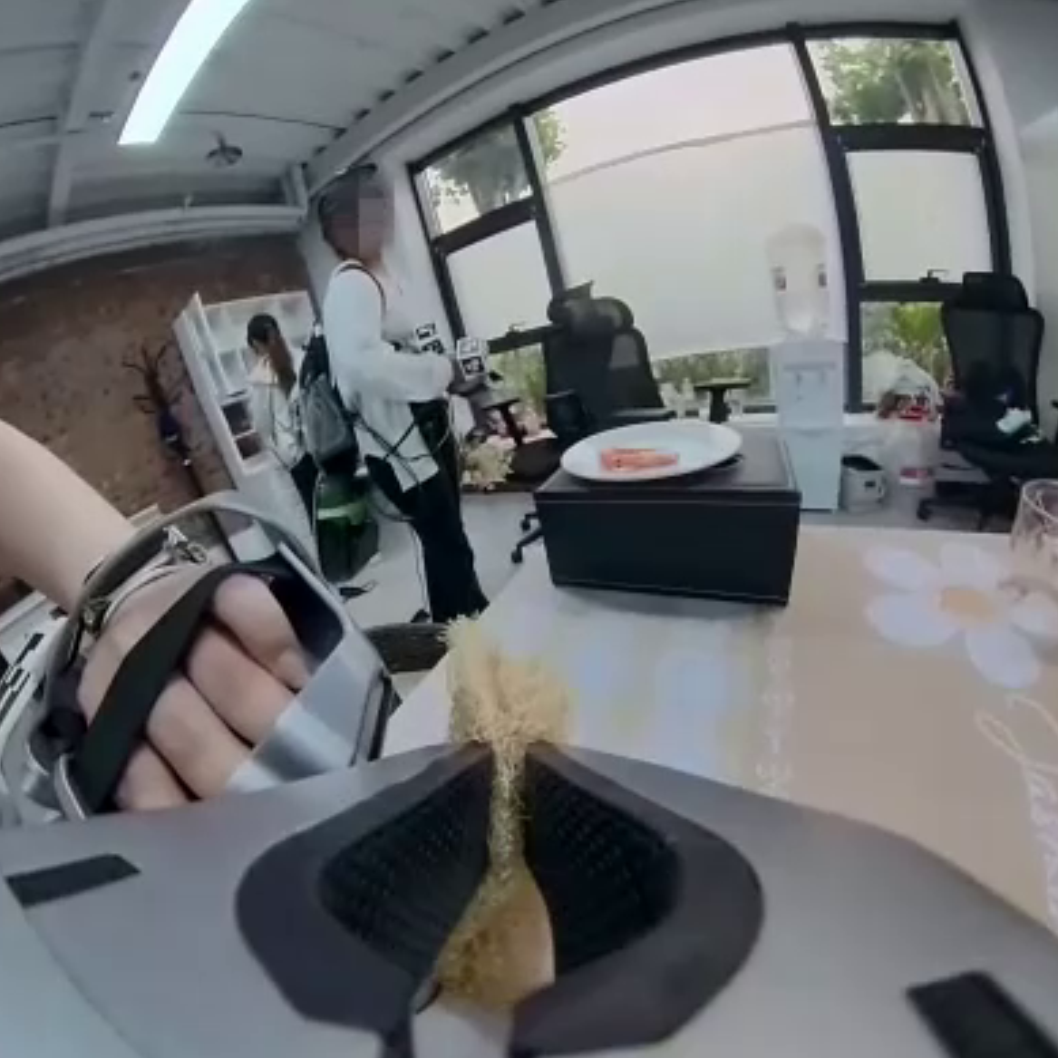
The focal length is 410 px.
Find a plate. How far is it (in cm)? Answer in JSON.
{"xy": [703, 447], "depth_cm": 30.8}
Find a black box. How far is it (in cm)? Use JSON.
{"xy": [716, 534], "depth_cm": 27.7}
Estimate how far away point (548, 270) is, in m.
2.34
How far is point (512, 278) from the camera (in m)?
2.50
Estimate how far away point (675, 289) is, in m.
2.08
